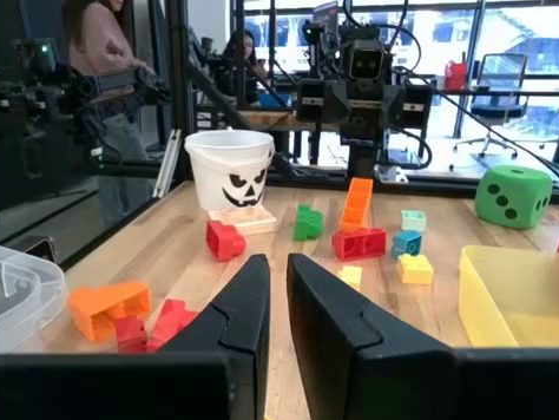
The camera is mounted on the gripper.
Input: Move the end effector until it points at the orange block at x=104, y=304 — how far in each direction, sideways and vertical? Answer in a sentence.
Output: The end effector points straight at the orange block at x=104, y=304 after shifting 14.3 centimetres left and 14.9 centimetres down.
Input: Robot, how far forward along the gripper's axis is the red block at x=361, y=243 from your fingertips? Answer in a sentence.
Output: Moving straight along its axis, the tool tip reaches the level of the red block at x=361, y=243 after 34.7 centimetres.
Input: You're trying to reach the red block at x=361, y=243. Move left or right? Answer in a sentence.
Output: Relative to the gripper, the red block at x=361, y=243 is on the right.
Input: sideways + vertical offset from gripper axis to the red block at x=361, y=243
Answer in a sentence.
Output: To center the red block at x=361, y=243 on the tool axis, the gripper moves 13.2 centimetres right and 15.6 centimetres down.
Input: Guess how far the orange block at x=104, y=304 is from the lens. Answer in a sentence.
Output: The orange block at x=104, y=304 appears at a camera distance of 35.1 centimetres.
